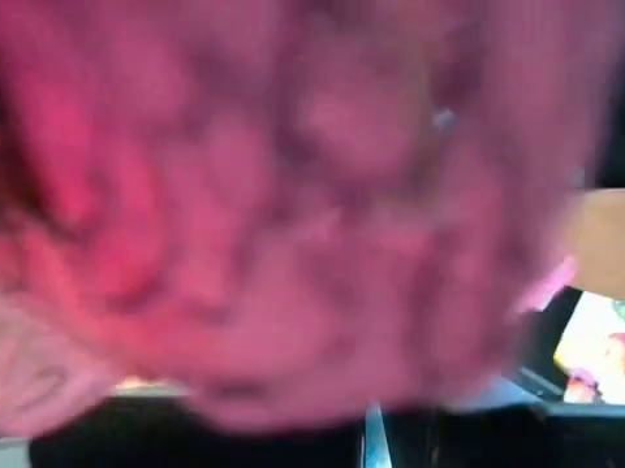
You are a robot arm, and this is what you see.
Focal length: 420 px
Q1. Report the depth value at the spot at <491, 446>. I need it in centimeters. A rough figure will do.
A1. 4 centimetres

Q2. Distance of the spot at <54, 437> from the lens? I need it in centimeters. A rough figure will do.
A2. 4 centimetres

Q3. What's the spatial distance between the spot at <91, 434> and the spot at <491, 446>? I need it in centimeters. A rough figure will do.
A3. 4 centimetres

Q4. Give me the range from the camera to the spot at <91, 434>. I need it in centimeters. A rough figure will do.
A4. 4 centimetres

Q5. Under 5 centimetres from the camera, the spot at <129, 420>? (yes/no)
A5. yes

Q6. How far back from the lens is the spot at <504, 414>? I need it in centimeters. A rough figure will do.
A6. 4 centimetres

